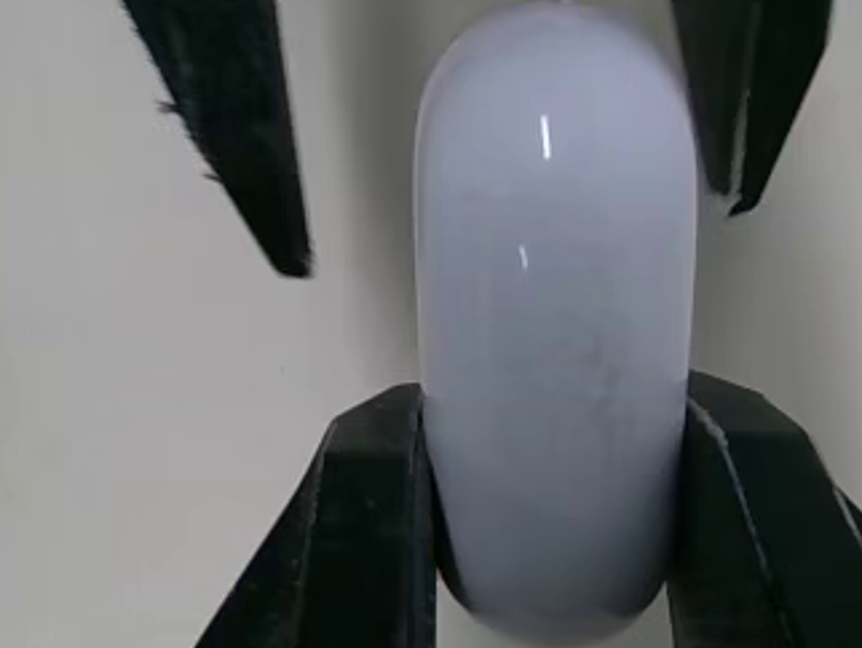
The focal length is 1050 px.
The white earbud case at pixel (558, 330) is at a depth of 7 cm.
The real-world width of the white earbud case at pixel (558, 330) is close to 2 cm.
